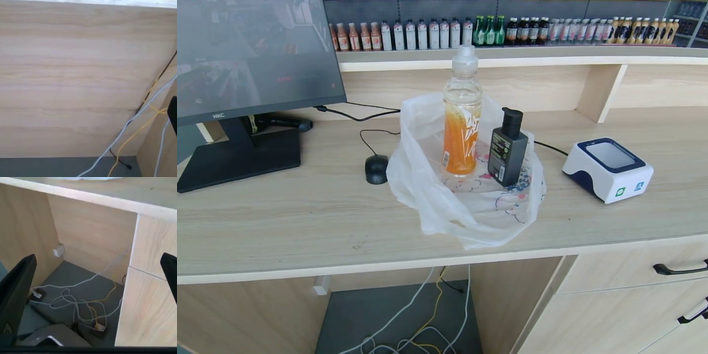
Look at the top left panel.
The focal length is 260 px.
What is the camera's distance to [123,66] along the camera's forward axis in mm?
951

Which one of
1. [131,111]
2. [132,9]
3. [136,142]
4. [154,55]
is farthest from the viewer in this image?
[136,142]

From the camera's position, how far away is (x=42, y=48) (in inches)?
33.27

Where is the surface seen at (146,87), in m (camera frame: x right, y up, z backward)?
(0.212, 0.001, -1.033)

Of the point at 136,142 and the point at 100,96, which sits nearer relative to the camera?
the point at 100,96

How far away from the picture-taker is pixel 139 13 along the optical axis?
831 millimetres

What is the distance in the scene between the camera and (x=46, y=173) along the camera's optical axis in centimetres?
114.7

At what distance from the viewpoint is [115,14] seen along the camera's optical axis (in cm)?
81.8

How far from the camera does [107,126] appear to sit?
3.774 feet

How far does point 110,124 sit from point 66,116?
203 mm

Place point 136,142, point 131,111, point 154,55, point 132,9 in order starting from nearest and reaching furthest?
point 132,9
point 154,55
point 131,111
point 136,142

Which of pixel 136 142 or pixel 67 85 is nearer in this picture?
pixel 67 85

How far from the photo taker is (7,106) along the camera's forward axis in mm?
984

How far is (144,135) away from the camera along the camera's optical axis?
1230 millimetres

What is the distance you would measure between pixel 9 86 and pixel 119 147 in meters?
0.624

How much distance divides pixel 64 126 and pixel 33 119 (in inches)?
5.37

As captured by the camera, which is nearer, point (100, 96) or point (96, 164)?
point (100, 96)

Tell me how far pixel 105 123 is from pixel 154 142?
22.3cm

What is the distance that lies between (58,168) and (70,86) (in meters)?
0.432

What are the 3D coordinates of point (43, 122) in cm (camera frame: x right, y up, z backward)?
(-18.9, -14.2, -107.3)

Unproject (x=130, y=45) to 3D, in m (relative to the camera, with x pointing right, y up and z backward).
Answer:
(0.131, 0.138, -0.895)

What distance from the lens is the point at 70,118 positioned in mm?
1084

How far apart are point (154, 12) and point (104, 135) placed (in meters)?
0.571
